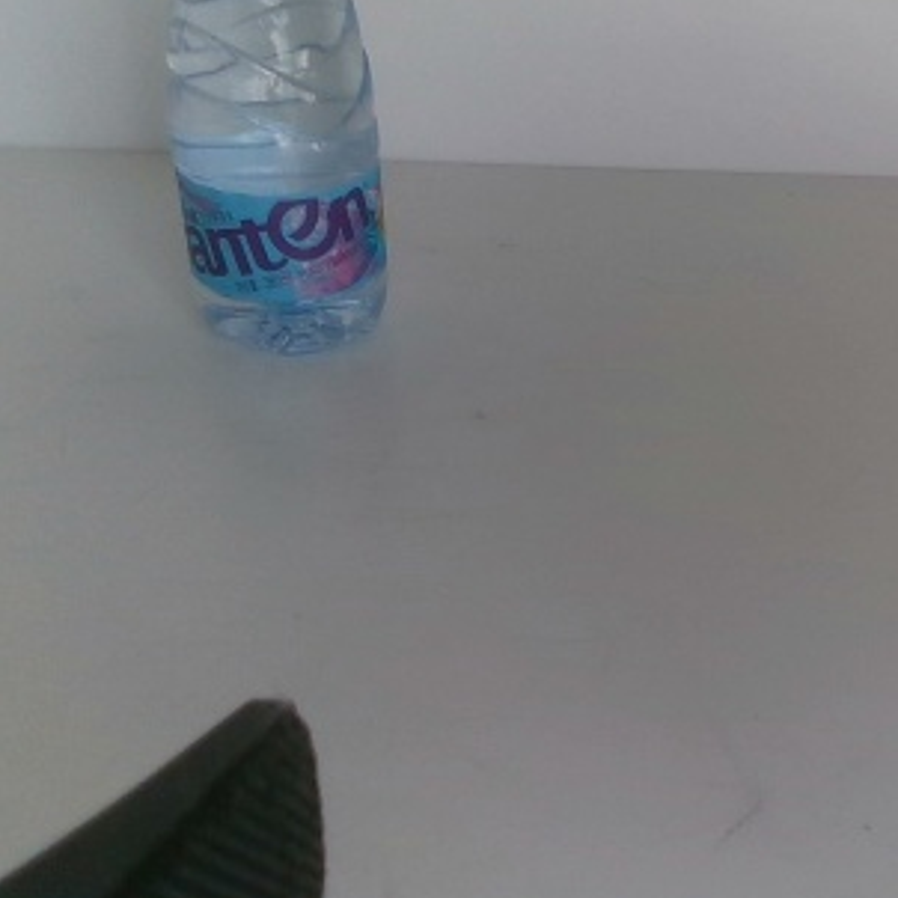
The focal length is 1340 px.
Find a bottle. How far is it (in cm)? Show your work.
Pixel: (269, 90)
Opposite edges: (170, 131), (372, 116)
Apparent span = sqrt((372 - 170)^2 + (131 - 116)^2) = 203 px
Actual span: about 6.5 cm
Depth = focal length * actual span / apparent span = 1340 * 6.5 / 203 = 42.9 cm
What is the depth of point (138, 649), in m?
0.34
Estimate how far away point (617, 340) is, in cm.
50.4
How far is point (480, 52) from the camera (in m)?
0.61
